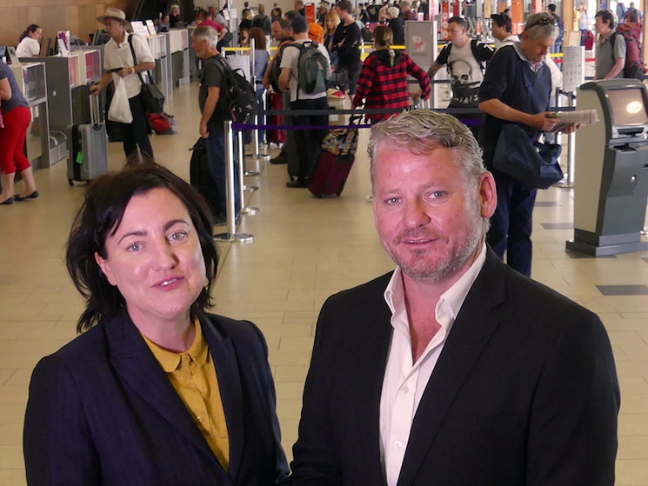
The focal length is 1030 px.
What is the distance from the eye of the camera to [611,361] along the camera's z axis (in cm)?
194

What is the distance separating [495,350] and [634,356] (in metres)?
3.72

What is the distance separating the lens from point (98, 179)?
2.23 m

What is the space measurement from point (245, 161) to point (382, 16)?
52.9 ft

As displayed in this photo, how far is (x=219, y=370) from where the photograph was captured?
221cm

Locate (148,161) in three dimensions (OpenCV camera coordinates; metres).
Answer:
(-0.40, -0.18, 2.32)

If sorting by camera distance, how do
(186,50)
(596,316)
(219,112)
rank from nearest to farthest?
(596,316), (219,112), (186,50)

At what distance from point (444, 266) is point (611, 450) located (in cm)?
45

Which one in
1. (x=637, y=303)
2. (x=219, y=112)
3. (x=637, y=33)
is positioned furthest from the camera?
(x=637, y=33)

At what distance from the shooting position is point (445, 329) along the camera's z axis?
1.97 metres

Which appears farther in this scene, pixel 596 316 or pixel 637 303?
pixel 637 303

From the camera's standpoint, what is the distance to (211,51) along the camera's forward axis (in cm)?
873

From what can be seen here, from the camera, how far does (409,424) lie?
1.96m

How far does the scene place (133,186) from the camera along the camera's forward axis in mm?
2167

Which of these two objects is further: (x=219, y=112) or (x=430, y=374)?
(x=219, y=112)

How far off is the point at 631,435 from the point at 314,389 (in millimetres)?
2671

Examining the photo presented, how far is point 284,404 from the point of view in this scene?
4.76 metres

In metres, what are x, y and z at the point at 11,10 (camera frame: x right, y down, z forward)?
(-5.65, -4.20, 18.58)

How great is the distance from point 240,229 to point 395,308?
681cm

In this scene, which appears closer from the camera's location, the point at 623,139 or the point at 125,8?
the point at 623,139

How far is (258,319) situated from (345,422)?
4134mm

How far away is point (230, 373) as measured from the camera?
223cm

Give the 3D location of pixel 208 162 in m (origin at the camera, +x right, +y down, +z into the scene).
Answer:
(-0.99, -0.69, 8.84)
